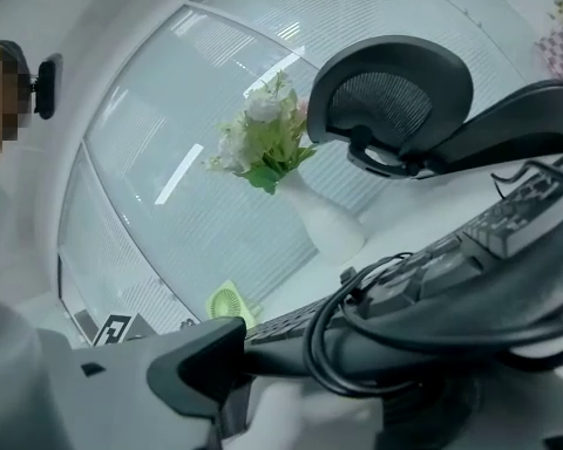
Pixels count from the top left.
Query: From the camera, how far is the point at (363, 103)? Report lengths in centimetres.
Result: 18.6
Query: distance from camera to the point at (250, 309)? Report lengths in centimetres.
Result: 42.2
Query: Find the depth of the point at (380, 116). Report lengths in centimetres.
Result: 19.4
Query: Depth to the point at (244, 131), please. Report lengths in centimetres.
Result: 24.2
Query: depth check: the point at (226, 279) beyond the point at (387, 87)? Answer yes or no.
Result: yes
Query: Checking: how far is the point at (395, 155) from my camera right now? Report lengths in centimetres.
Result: 24.1
